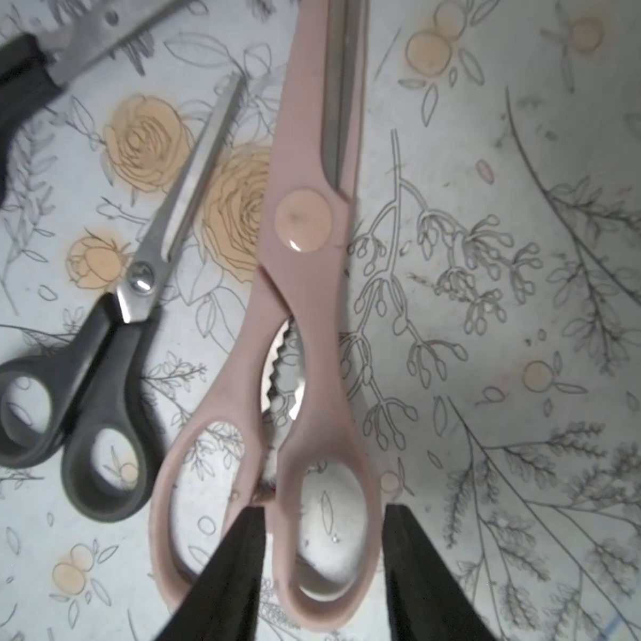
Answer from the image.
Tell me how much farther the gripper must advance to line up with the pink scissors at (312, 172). approx. 4.6 centimeters
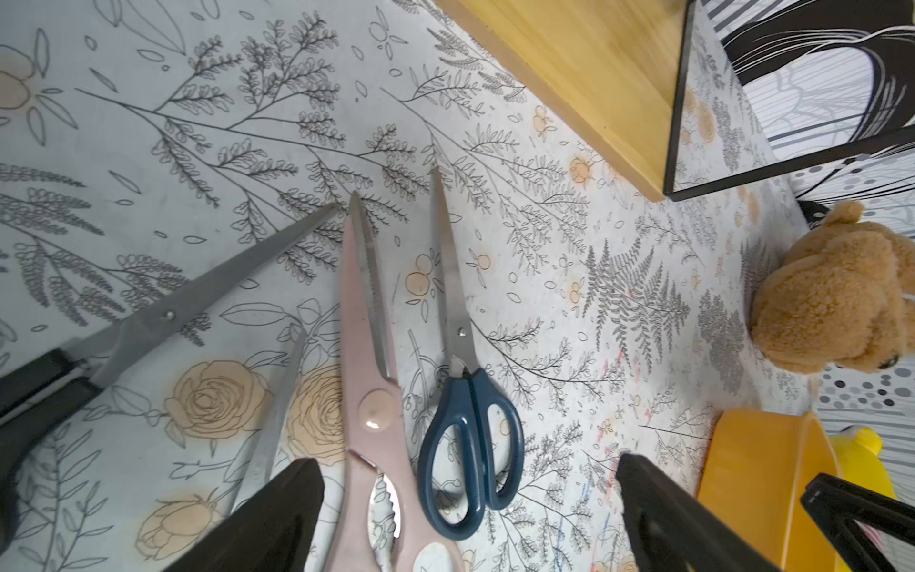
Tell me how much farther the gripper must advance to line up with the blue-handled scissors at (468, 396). approx. 5.7 centimeters
